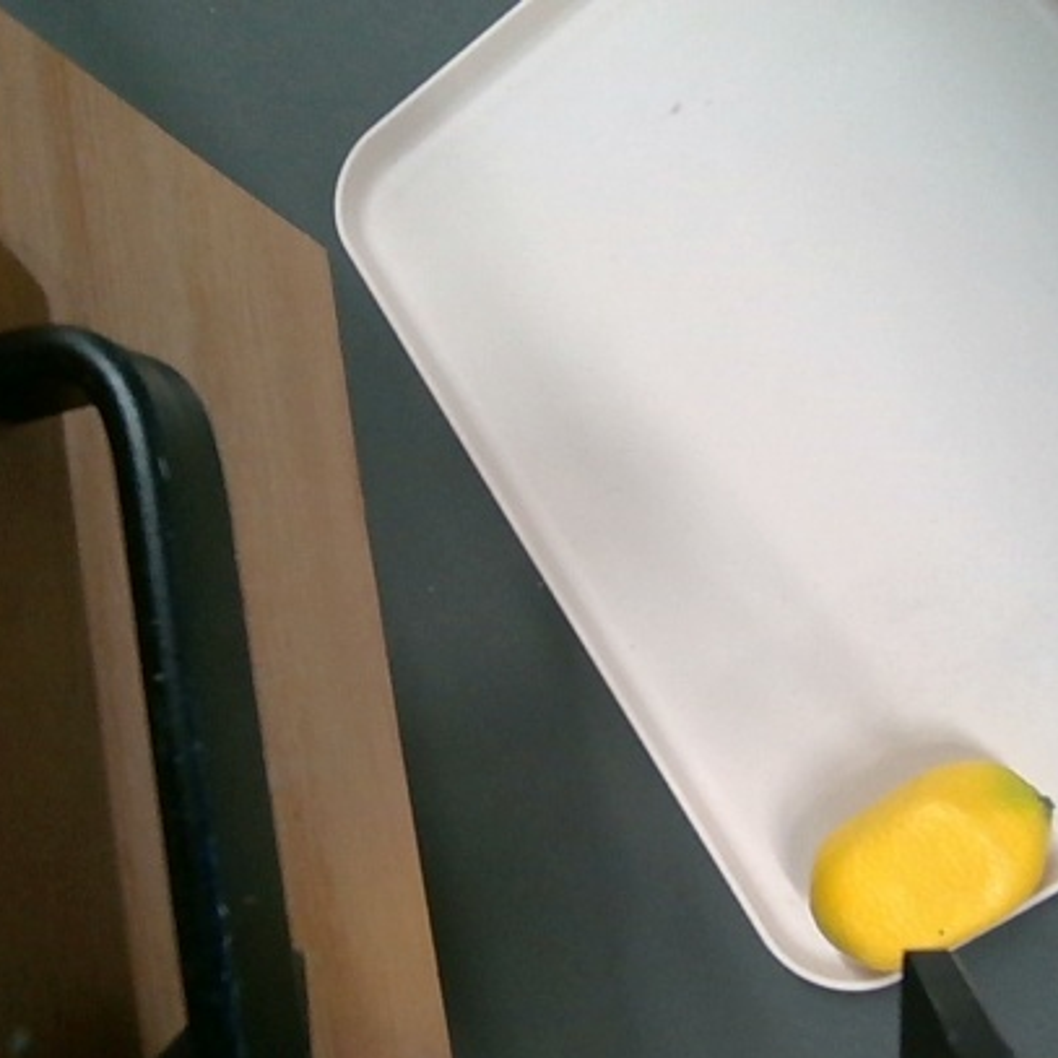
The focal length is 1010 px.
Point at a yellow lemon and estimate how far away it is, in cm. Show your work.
Location: (934, 864)
Edge pixels: (824, 933), (1041, 795)
Span in pixels = sqrt((1041 - 824)^2 + (933 - 795)^2) = 257 px
Physical span: about 8.2 cm
Depth = focal length * physical span / span in pixels = 1010 * 8.2 / 257 = 32.2 cm
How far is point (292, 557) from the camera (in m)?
0.21
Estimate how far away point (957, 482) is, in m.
0.35
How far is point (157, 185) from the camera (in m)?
0.19
